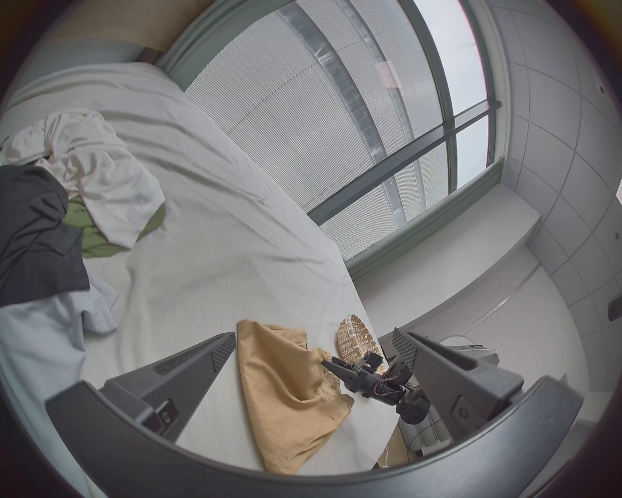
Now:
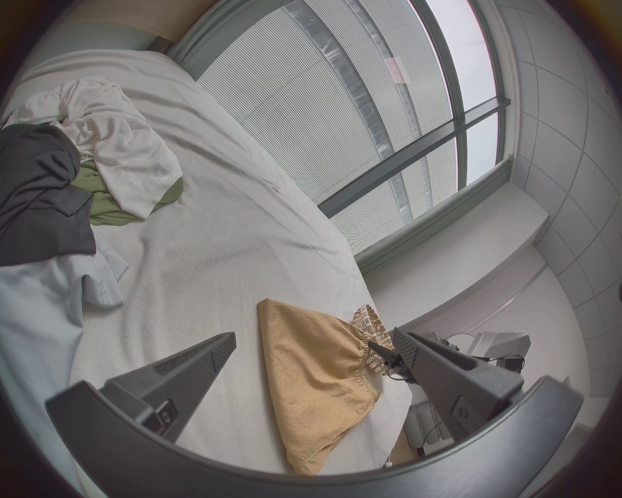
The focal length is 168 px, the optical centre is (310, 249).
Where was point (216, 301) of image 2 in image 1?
[198, 322]
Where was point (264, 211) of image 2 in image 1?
[248, 228]
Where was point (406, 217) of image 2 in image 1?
[399, 220]
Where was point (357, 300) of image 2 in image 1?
[344, 309]
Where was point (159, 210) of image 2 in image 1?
[143, 238]
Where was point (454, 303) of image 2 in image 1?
[447, 306]
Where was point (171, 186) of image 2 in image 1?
[153, 214]
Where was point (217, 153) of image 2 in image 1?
[201, 171]
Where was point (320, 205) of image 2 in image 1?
[312, 211]
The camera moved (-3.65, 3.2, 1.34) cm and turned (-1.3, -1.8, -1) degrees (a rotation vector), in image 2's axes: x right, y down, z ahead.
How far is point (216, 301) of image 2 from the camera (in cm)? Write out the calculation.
Same point in image 1: (198, 322)
Lens distortion: too large to triangulate
Depth by eye ≈ 21.4 cm
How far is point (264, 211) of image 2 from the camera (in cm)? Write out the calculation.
Same point in image 1: (248, 228)
Lens distortion: small
Without the rotation = (248, 228) rotated by (1.3, 1.8, 1) degrees = (254, 223)
Disparity in y = 223 - 211 = 12 px
Pixels from centre = 223 - 249 = -26 px
Depth = (focal length × move down - pixels from centre × move ahead) / disparity = (168 × 3.2 - (-26) × 1.34) / 12 = (537.6 - (-34.84)) / 12 = 572.44 / 12 = 47.7 cm
